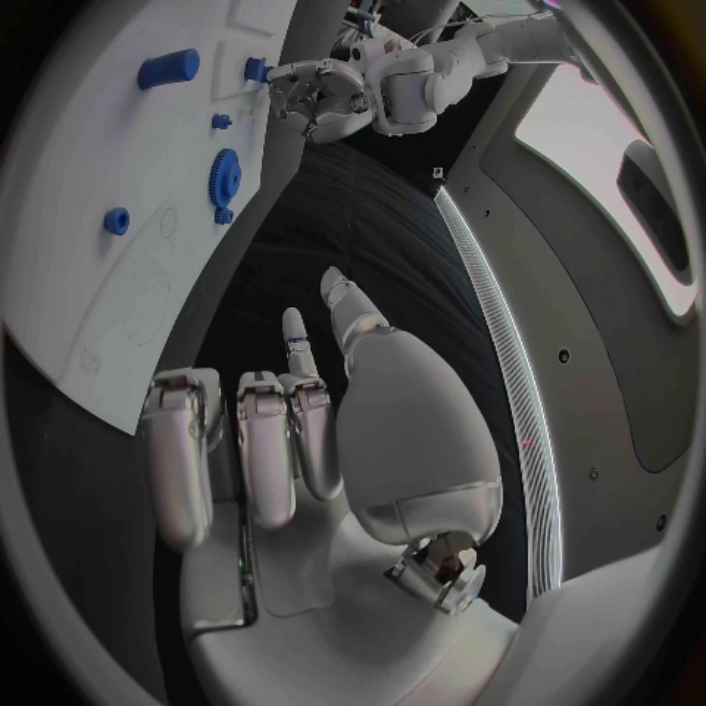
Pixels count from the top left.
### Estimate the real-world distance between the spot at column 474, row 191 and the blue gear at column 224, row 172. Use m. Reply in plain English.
The spot at column 474, row 191 and the blue gear at column 224, row 172 sit about 2.62 m from each other.

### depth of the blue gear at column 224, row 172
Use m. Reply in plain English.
In camera coordinates, the blue gear at column 224, row 172 has a depth of 0.17 m.

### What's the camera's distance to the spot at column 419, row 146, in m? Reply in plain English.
The spot at column 419, row 146 is at a depth of 2.11 m.

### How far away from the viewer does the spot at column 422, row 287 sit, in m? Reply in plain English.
From the lens, the spot at column 422, row 287 is about 1.14 m away.

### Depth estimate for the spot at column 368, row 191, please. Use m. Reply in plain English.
The spot at column 368, row 191 appears at a camera distance of 1.47 m.

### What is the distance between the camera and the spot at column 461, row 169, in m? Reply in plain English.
Relative to the camera, the spot at column 461, row 169 sits at a depth of 2.00 m.

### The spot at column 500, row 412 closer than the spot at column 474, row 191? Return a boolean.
true

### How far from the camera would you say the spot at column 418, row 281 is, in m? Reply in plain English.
From the viewpoint of this photo, the spot at column 418, row 281 is 1.14 m away.

